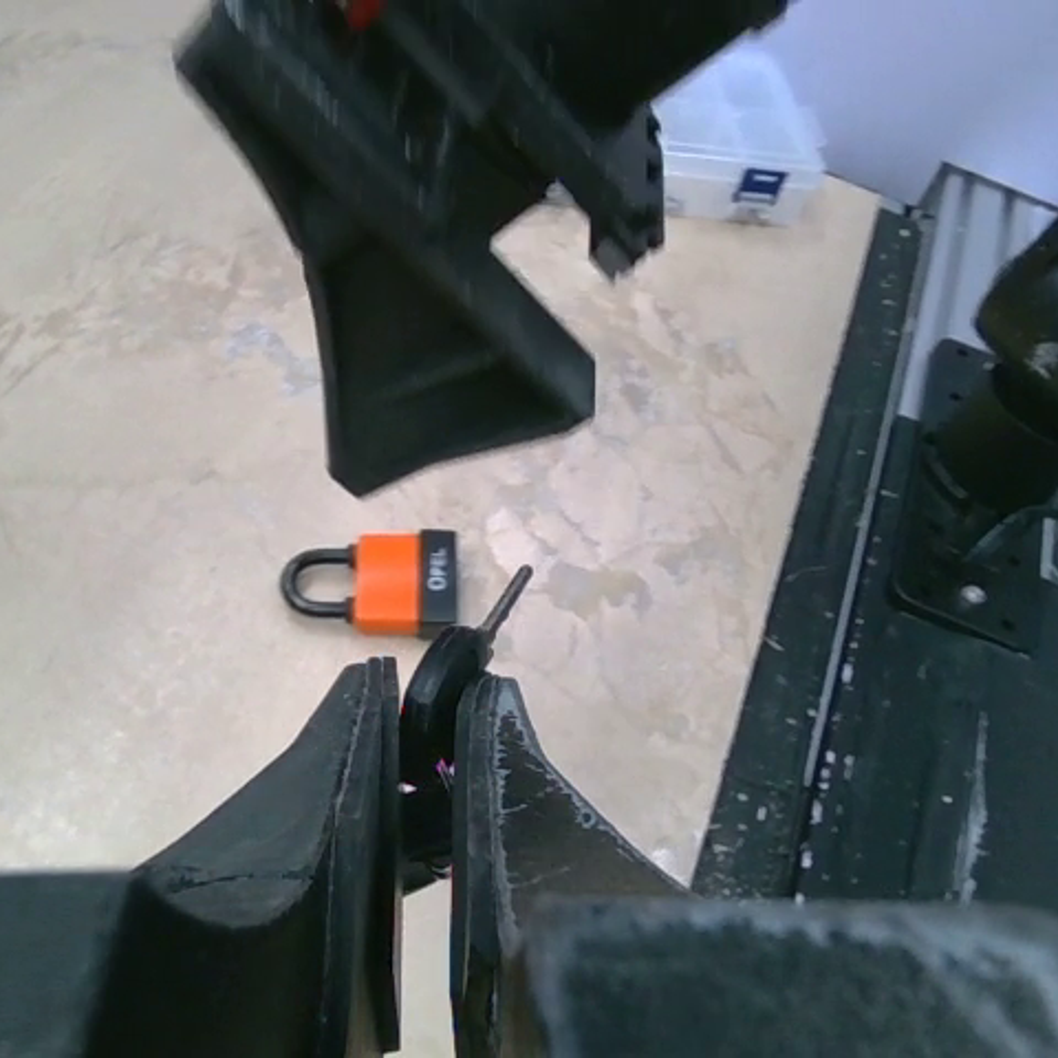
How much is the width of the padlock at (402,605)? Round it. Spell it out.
four centimetres
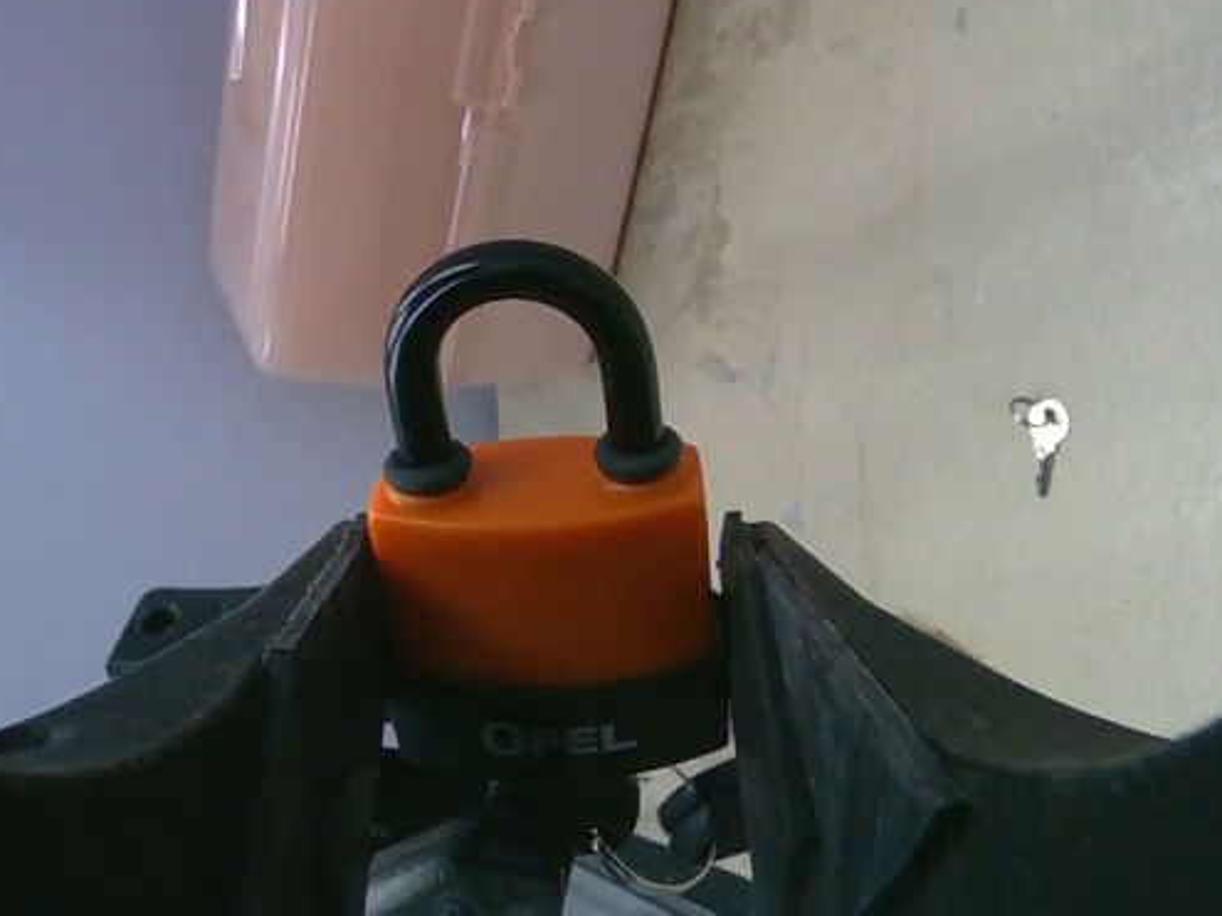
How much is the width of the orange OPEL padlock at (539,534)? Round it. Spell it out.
four centimetres
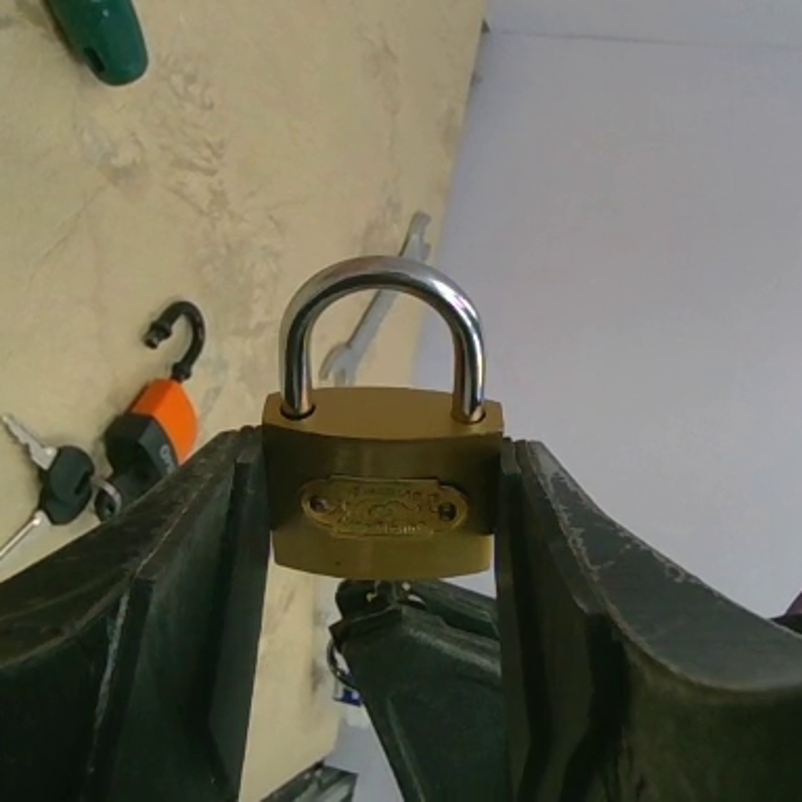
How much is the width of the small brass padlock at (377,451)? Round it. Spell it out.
four centimetres
